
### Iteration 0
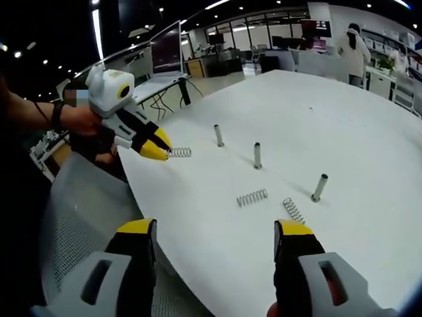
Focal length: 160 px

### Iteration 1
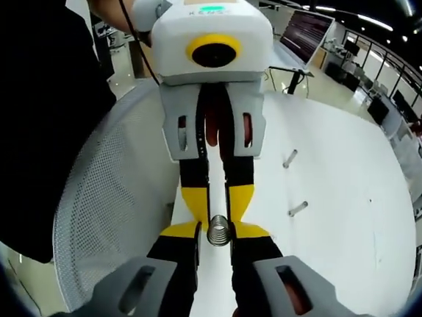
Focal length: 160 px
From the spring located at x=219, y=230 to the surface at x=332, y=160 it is 17.5 in.
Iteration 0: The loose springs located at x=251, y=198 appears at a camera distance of 10.1 in.
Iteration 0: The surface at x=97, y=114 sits 7.8 in from the camera.
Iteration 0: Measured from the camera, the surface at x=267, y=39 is 163.5 in away.
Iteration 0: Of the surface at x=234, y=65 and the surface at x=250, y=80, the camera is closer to the surface at x=250, y=80.
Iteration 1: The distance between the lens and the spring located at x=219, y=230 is 4.4 in.
